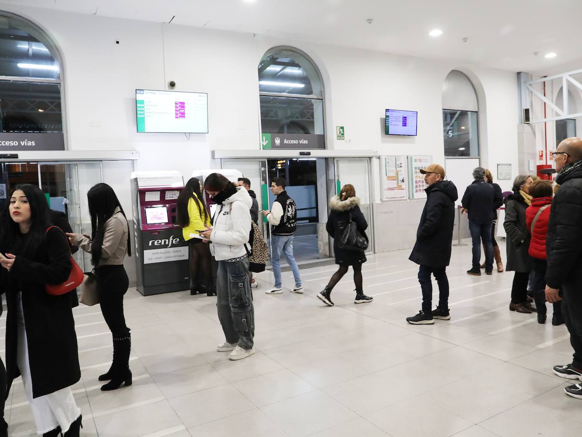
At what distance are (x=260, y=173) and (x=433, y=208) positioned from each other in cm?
408

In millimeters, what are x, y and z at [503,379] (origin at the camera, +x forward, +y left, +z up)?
(2964, -1396, -1057)

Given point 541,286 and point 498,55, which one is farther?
point 498,55

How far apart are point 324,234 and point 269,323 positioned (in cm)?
435

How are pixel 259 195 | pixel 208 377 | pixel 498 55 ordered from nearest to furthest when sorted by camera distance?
pixel 208 377, pixel 259 195, pixel 498 55

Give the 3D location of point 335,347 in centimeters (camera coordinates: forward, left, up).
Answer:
(373, -36, -106)

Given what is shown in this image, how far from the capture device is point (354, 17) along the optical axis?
23.2 ft

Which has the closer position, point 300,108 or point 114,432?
point 114,432

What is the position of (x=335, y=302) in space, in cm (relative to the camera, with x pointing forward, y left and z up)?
(522, -52, -97)

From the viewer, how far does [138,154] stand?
6.57m

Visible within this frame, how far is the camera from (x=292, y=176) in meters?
11.4

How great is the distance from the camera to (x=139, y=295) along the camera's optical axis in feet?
19.9

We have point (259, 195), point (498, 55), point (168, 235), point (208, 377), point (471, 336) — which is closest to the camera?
point (208, 377)

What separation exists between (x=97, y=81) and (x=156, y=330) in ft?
12.7

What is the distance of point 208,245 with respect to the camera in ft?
19.5

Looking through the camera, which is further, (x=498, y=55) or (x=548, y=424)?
(x=498, y=55)

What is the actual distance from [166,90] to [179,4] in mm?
1207

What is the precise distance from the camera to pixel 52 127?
642cm

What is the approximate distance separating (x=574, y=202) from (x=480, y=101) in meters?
8.93

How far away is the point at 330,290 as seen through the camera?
16.4ft

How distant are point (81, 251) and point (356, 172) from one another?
16.4 ft

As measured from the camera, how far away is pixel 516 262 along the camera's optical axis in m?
4.26

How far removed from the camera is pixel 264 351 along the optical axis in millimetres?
3715
